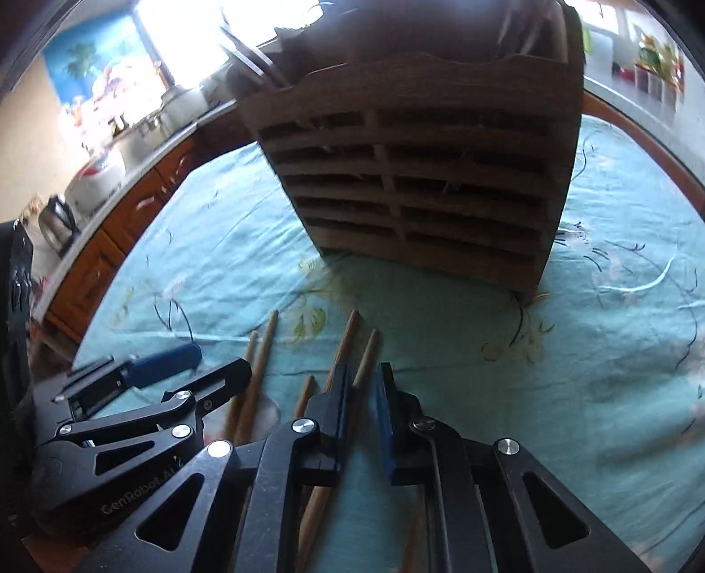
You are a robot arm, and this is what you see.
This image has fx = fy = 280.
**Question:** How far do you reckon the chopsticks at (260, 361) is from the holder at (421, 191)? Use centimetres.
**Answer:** 12.1 cm

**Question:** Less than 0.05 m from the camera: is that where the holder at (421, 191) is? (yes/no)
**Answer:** No

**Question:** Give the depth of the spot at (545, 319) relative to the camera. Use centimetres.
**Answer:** 11.5 cm

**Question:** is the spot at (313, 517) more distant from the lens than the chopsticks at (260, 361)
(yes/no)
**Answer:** No

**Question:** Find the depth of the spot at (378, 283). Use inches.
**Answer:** 6.3 in

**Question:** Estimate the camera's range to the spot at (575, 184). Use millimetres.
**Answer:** 164 mm

